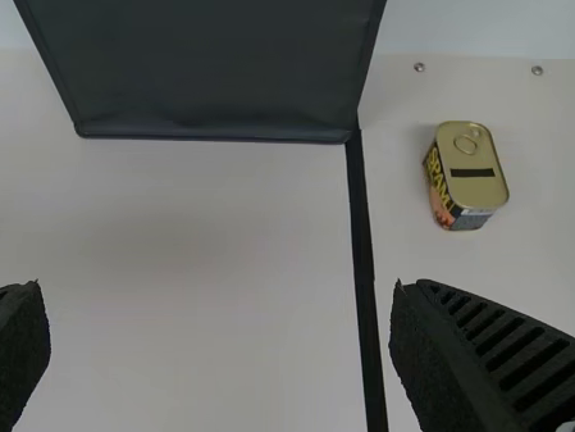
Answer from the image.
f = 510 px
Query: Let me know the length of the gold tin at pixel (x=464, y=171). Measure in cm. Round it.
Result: My estimate is 11 cm.
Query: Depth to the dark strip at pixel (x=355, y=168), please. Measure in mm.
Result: 527 mm, roughly.
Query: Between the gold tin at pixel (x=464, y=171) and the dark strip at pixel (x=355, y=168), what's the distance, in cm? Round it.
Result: Estimated: 11 cm.
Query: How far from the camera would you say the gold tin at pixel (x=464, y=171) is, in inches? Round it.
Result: Looks like 19 in.
